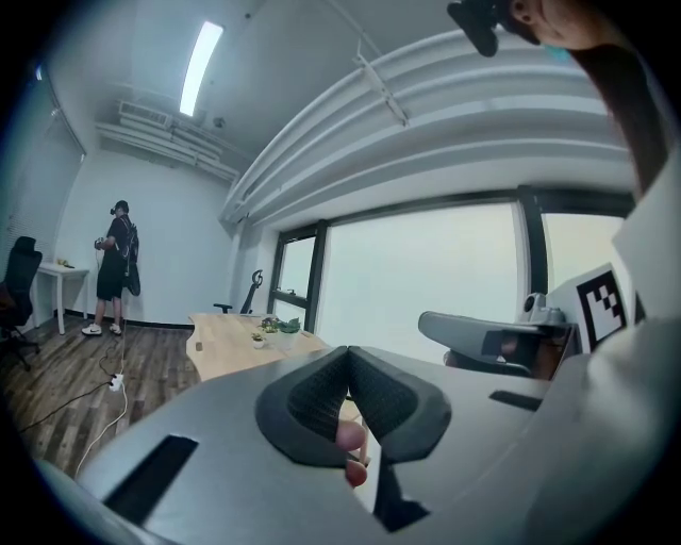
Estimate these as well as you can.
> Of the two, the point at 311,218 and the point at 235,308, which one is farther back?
The point at 235,308.
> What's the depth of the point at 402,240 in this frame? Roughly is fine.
1.2 m.
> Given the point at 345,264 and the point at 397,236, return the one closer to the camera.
The point at 397,236.
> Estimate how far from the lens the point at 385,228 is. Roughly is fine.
1.3 m.
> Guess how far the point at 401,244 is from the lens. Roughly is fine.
1.2 m.
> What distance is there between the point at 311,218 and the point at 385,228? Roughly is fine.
0.8 m.
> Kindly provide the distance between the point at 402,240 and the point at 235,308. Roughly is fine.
2.5 m.
